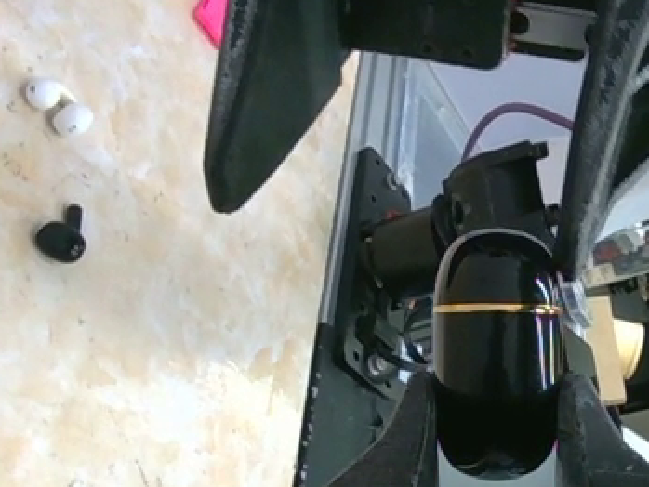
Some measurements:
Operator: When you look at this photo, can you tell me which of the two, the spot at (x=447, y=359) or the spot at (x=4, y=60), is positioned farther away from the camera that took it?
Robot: spot at (x=4, y=60)
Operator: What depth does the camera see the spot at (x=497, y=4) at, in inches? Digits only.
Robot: 7.6
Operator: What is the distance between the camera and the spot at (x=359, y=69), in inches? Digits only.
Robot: 27.5
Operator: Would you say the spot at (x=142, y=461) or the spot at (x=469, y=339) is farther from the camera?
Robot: spot at (x=142, y=461)
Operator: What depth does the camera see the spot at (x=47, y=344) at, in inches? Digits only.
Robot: 13.8
